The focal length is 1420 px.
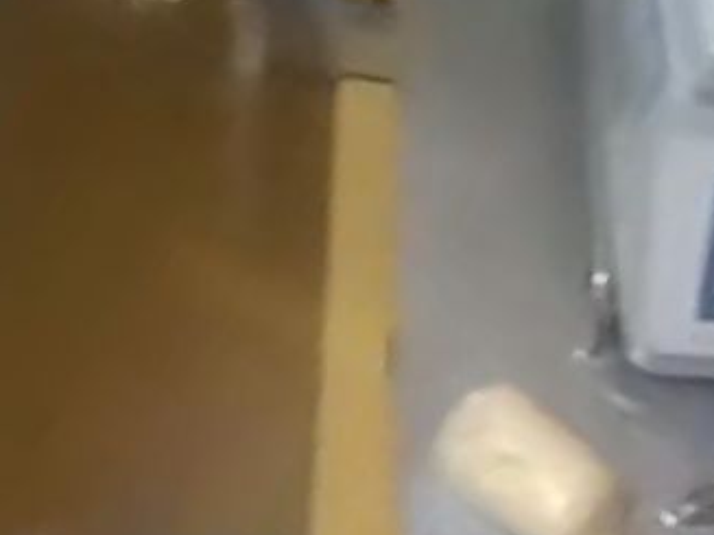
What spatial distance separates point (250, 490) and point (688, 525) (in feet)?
4.124

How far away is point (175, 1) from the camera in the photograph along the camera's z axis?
2.068 m

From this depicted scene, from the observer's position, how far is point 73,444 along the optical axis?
171.5 centimetres

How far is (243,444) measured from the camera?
5.764ft

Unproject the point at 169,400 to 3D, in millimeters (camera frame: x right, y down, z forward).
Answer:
(-232, 163, 1744)

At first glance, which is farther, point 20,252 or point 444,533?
point 20,252

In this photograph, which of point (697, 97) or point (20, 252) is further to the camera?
point (20, 252)

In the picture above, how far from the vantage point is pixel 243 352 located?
1753 millimetres

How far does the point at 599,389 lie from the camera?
0.571 metres

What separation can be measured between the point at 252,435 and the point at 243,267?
0.207 m

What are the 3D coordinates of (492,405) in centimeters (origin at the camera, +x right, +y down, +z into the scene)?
(5.0, 5.1, 53.6)

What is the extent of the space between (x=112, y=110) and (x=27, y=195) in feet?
0.471

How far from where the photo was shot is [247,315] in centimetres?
175.6

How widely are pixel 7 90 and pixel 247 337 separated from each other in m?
0.420

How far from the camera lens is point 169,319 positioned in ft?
5.719

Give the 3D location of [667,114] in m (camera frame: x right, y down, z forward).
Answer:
(0.110, -0.055, 0.514)

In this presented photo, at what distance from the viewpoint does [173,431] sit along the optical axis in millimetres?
1744

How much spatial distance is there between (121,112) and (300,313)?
0.331 metres

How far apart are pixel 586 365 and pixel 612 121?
97mm

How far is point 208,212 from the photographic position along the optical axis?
176.2cm
